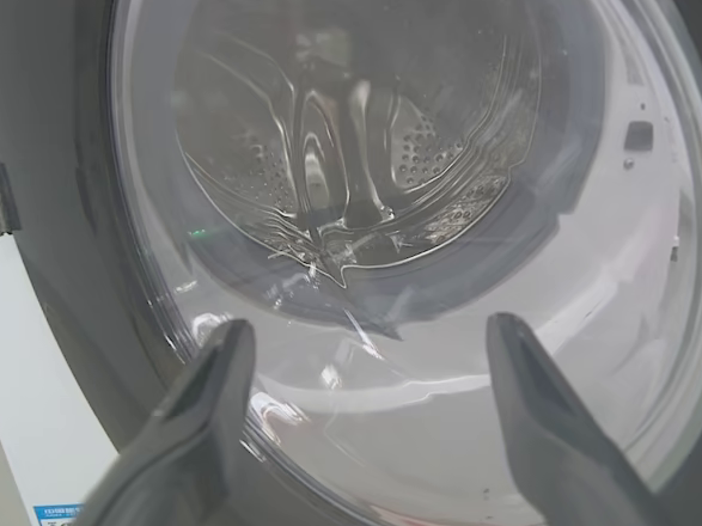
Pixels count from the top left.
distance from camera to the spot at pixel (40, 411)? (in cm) 48.7 centimetres.
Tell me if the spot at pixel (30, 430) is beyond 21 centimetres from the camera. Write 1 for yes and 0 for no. 1
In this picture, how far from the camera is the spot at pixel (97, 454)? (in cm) 51.1 centimetres.
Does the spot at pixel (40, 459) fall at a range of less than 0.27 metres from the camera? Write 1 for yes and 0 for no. 0
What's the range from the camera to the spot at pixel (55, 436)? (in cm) 50.0 centimetres.
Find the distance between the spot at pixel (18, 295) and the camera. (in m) 0.436 metres.
